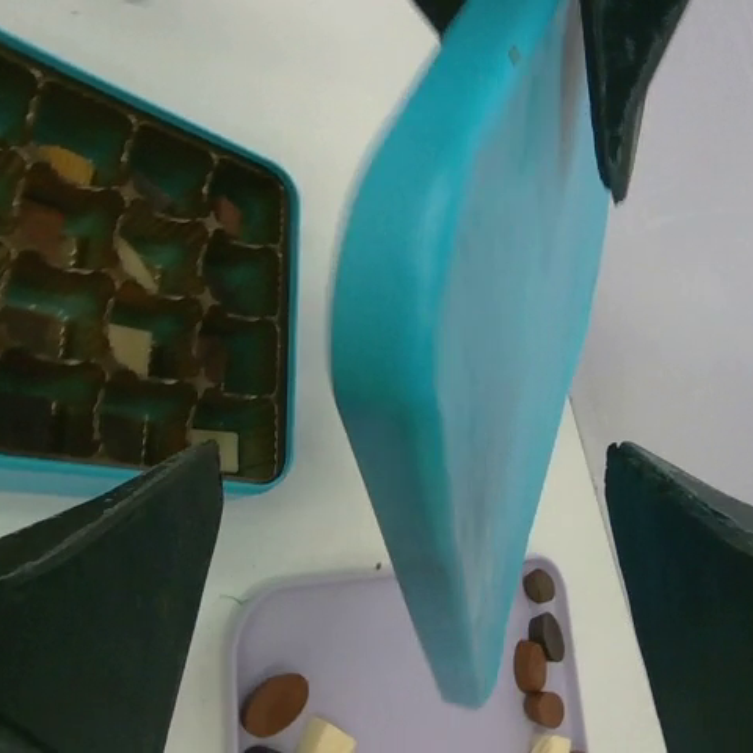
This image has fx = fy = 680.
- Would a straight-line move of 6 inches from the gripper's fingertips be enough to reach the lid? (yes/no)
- Yes.
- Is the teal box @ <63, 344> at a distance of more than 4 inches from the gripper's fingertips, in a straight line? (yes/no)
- Yes.
